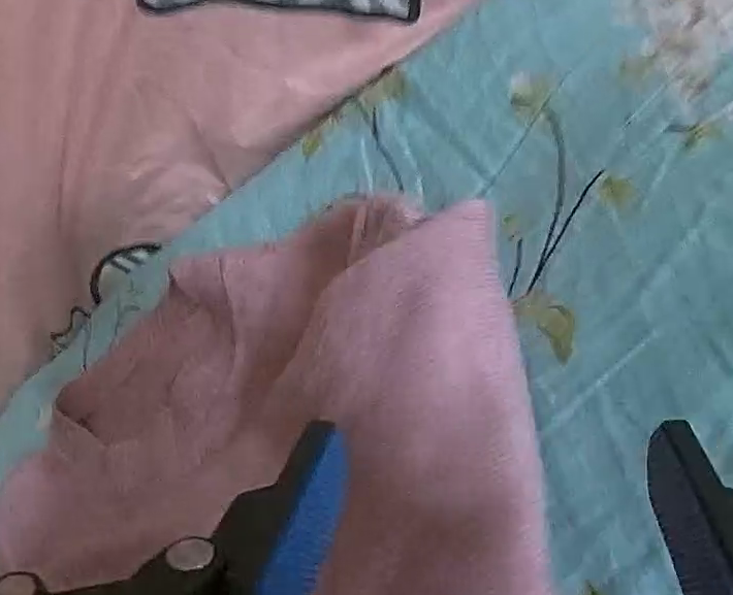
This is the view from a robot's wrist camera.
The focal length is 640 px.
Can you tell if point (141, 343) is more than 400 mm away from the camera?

No.

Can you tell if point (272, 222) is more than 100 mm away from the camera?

Yes.

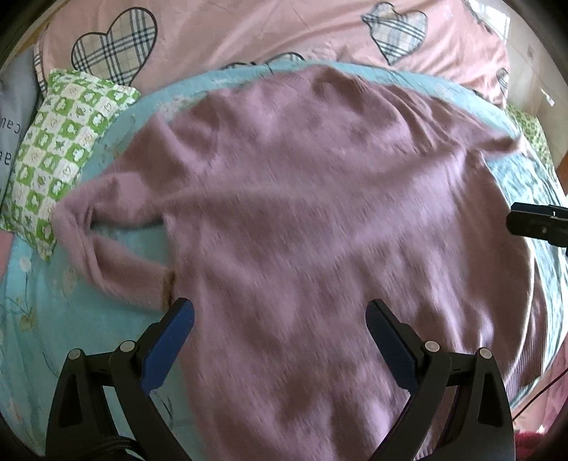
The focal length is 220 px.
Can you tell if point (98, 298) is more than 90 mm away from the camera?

Yes.

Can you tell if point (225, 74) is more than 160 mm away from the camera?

Yes.

